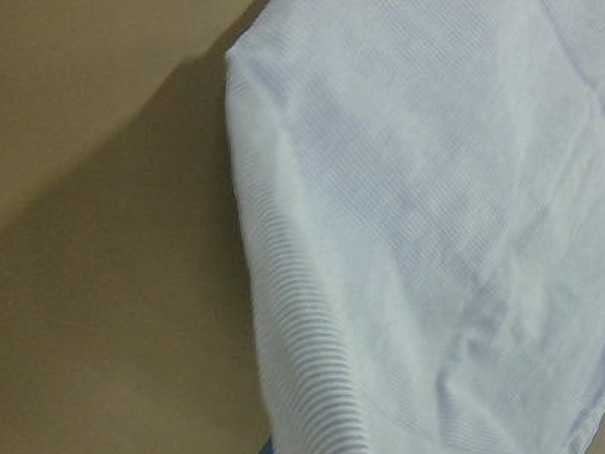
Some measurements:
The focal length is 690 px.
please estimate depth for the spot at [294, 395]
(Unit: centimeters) 20.2 cm.
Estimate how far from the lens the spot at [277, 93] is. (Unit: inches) 12.7 in.
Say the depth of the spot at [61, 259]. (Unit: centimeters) 29.4 cm.
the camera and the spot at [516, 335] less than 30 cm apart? No.
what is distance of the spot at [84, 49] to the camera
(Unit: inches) 11.4 in.
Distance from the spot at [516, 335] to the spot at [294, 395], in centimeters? 26.7 cm.
